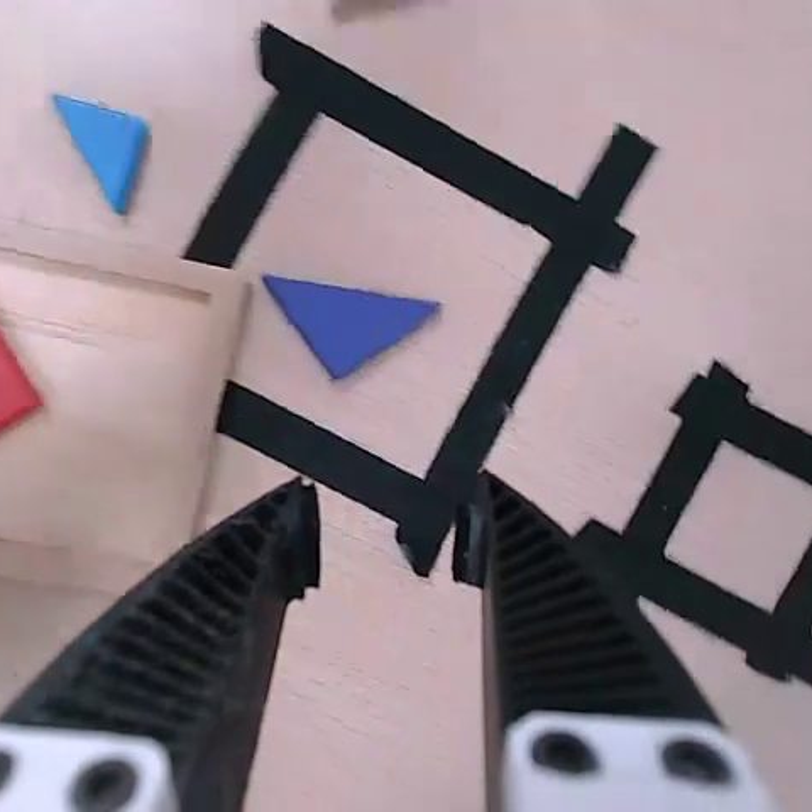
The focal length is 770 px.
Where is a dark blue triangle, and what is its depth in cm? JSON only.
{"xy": [344, 320], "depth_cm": 27.8}
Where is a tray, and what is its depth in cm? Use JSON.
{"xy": [117, 389], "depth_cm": 27.7}
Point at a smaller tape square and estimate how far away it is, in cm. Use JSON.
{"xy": [775, 526], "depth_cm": 30.6}
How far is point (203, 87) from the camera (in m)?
0.279
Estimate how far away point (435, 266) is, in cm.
28.8
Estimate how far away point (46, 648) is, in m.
0.278
